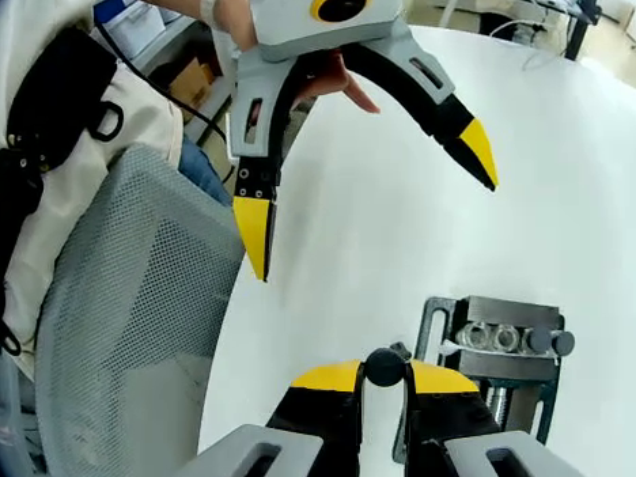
Along the viewing direction, how far away is the held stopper located at <387, 364>?
a: 53.4 centimetres
b: 11.6 centimetres
c: 24.8 centimetres
b: 11.6 centimetres
For the log: distance between the held stopper located at <387, 364> and the spot at pixel <310, 310>?
a: 8.9 centimetres
b: 14.5 centimetres
b: 14.5 centimetres
Guess how far the spot at pixel <559, 71> is from the lens.
a: 46.0 centimetres
b: 14.6 centimetres
c: 21.4 centimetres
d: 31.4 centimetres
d: 31.4 centimetres
Depth reading at the spot at pixel <378, 303>?
a: 24.3 centimetres
b: 95.7 centimetres
c: 38.4 centimetres
d: 60.6 centimetres
a: 24.3 centimetres
Distance of the spot at pixel <159, 269> from the lens?
a: 206.7 centimetres
b: 25.5 centimetres
c: 102.9 centimetres
d: 51.3 centimetres
b: 25.5 centimetres
